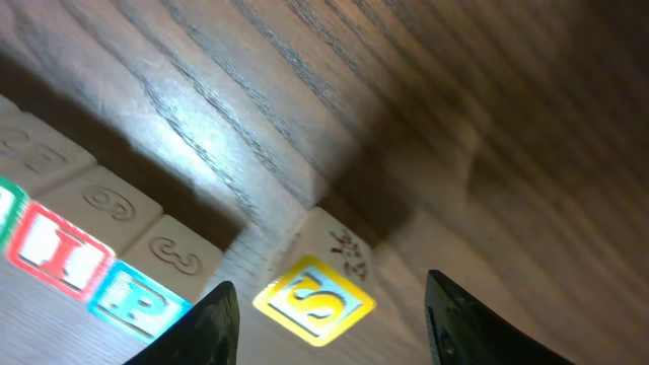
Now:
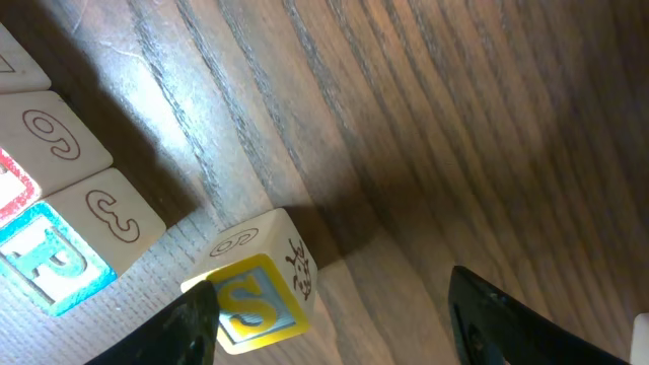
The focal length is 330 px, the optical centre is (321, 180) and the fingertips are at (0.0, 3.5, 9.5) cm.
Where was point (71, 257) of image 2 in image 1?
[153, 298]
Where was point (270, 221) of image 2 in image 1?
[307, 223]
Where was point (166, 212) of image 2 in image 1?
[218, 239]
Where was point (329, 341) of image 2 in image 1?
[394, 317]
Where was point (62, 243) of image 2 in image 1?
[143, 289]
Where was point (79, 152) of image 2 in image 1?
[134, 210]
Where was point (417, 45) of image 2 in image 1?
[394, 25]
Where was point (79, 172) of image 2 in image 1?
[139, 227]
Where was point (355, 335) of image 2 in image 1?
[416, 306]
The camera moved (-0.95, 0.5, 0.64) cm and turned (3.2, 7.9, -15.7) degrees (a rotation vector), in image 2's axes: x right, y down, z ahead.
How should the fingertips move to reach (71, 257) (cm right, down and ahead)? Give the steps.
Match in image 1: (153, 298)
Lens distortion: small
Without the rotation = (153, 298) rotated by (-3.2, -7.9, 15.7) degrees = (55, 269)
Disparity in x = 55 - 71 = -16 px
Pixels from centre = 55 - 321 = -266 px
Depth = (focal length * move right - pixels from centre * move ahead) / disparity = (330 * (-0.95) - (-266) * 0.64) / (-16) = (-313.5 - (-170.24)) / (-16) = -143.26 / (-16) = 9.0 cm
Right of the camera = (x - centre x) * depth / focal length = (71 - 321) * 9.0 / 330 = -6.8 cm
Down from the camera = (y - centre y) * depth / focal length = (257 - 180) * 9.0 / 330 = 2.1 cm
From the fingertips = (right, down, depth) - fingertips = (-6.8, 2.1, 9.0) - (0.0, 3.5, 9.5) = (-6.8, -1.4, -0.5) cm
Between the fingers? no
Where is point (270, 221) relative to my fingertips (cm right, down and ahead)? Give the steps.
Match in image 1: (307, 223)
Lens distortion: small
Without the rotation = (307, 223) rotated by (-3.2, -7.9, 15.7) degrees = (247, 231)
Disparity in x = 247 - 270 = -23 px
Pixels from centre = 247 - 321 = -74 px
Depth = (focal length * move right - pixels from centre * move ahead) / disparity = (330 * (-0.95) - (-74) * 0.64) / (-23) = (-313.5 - (-47.36)) / (-23) = -266.14 / (-23) = 11.6 cm
Right of the camera = (x - centre x) * depth / focal length = (270 - 321) * 11.6 / 330 = -1.8 cm
Down from the camera = (y - centre y) * depth / focal length = (221 - 180) * 11.6 / 330 = 1.4 cm
From the fingertips = (right, down, depth) - fingertips = (-1.8, 1.4, 11.6) - (0.0, 3.5, 9.5) = (-1.8, -2.1, 2.1) cm
Between the fingers? no
